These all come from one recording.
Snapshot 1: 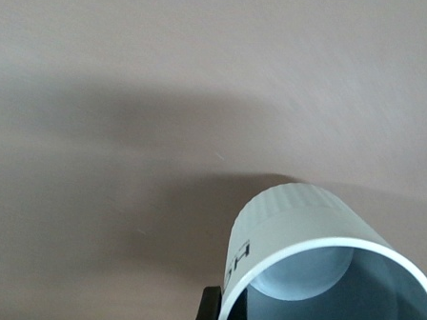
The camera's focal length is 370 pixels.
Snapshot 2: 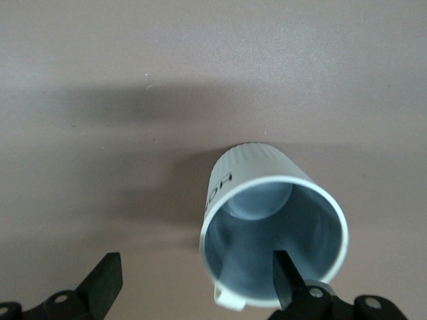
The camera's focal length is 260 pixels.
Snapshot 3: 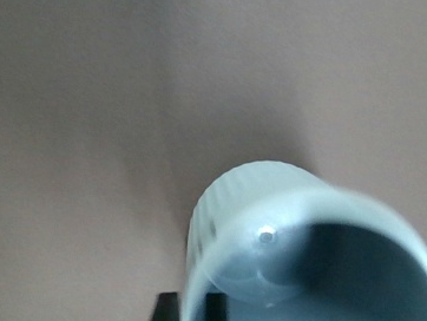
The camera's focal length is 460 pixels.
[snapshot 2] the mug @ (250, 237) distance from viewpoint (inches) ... 8
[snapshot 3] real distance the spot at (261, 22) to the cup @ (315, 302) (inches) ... 5
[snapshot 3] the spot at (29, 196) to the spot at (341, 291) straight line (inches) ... 6
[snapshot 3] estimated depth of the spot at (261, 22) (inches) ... 8
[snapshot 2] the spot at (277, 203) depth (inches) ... 9
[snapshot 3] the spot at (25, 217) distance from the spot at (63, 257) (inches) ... 1
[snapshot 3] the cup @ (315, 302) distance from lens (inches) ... 8
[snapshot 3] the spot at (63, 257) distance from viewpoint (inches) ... 9
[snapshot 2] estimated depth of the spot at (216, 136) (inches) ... 8
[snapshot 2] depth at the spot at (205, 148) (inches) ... 9
